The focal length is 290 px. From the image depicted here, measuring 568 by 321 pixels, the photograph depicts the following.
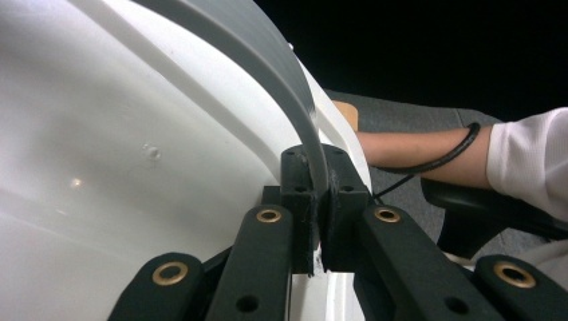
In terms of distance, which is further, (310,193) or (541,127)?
(541,127)

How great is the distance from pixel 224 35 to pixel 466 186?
45.6 cm

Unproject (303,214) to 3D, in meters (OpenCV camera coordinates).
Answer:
(0.005, 0.015, 0.083)

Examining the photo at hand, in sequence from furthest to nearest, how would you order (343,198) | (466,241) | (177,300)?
(466,241) > (343,198) > (177,300)

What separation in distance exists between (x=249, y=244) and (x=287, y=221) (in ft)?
0.04

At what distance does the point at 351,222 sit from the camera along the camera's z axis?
0.08 metres

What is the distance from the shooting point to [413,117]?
60.76 inches

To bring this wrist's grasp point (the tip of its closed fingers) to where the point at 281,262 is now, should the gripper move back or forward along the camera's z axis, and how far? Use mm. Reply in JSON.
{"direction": "back", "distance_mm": 54}

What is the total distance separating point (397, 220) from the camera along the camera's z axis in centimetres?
7.3

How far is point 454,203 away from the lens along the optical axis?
40.6 cm

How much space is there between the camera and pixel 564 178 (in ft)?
1.11

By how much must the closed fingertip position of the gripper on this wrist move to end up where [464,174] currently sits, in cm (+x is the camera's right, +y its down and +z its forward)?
(23.6, 1.1, 28.1)

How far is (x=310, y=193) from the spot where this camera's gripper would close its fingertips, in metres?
0.03

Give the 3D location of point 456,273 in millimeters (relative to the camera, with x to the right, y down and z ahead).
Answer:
(33, 22, 56)

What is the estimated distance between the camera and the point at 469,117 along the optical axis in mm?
1604

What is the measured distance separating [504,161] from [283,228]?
41.9cm

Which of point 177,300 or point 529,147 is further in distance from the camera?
point 529,147

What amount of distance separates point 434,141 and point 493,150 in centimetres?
7.6

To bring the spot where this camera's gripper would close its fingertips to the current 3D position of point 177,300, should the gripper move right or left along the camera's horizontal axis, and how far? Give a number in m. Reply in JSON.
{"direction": "left", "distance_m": 0.029}

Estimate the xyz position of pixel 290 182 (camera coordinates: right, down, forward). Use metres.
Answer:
(0.002, 0.007, 0.087)

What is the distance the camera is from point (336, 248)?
84 millimetres

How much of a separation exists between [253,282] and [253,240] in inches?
0.51

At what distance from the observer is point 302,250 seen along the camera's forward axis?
0.09m

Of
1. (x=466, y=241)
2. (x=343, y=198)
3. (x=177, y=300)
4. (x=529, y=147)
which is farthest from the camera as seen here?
(x=466, y=241)

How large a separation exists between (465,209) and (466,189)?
3.0 centimetres

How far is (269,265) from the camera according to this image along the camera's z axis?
58 mm
